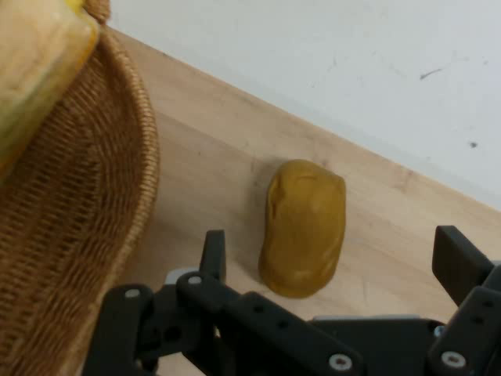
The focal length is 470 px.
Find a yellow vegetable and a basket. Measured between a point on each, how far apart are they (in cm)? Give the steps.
Yellow vegetable: pixel (307, 196), depth ≈ 30.5 cm
Basket: pixel (77, 196), depth ≈ 32.8 cm
Offset across the image ≈ 15.6 cm
Depth offset = 32.8 − 30.5 = 2.3 cm
Distance = √(offset across the image² + depth offset²) = √(15.6² + 2.3²) = 15.8 cm
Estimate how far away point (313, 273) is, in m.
0.295
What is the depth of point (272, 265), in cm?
29.7
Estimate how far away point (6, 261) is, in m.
0.313
